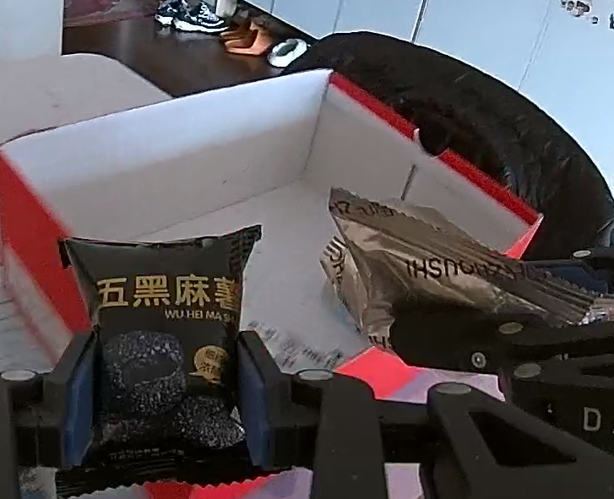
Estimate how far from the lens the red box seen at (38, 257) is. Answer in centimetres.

31.4 cm

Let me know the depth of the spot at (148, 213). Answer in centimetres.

44.6 cm

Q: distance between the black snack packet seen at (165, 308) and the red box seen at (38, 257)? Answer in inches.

8.4 in

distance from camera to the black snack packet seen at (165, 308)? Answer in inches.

5.3 in

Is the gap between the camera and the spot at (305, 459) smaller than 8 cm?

Nope

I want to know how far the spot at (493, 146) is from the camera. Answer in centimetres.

70.4 cm

